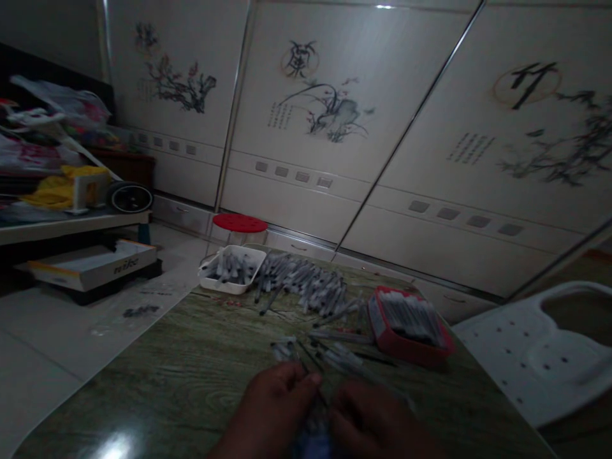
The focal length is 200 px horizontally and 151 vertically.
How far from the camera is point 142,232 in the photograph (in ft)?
3.799

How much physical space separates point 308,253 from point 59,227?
1210mm

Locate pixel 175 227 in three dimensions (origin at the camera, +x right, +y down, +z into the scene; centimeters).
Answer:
(-120.6, -2.1, 179.5)

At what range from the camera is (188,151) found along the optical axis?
1.441 metres

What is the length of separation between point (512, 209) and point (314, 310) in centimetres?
124.7

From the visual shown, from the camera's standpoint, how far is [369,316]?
0.506 meters

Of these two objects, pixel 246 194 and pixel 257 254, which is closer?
pixel 257 254

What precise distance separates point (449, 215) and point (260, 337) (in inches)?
47.33

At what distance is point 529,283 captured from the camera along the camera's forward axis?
129.4 centimetres

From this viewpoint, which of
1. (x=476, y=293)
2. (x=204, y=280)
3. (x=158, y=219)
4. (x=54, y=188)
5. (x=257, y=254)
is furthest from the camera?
(x=158, y=219)

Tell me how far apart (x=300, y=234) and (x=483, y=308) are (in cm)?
133.5

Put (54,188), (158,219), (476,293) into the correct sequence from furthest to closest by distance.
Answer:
(158,219) → (476,293) → (54,188)

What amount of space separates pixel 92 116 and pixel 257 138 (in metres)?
0.960

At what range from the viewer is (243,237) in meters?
1.495

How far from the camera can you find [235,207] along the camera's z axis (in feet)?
4.970

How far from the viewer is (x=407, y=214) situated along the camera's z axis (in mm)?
1180

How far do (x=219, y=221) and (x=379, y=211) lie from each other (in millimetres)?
932

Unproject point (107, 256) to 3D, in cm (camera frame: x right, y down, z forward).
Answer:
(-112.9, 20.3, 107.7)

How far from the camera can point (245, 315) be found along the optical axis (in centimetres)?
41.7

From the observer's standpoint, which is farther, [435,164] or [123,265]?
[435,164]

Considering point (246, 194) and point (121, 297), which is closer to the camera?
point (121, 297)

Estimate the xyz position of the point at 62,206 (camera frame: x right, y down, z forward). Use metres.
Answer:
(-1.057, -0.135, 0.826)

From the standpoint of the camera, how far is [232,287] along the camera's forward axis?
43.7cm
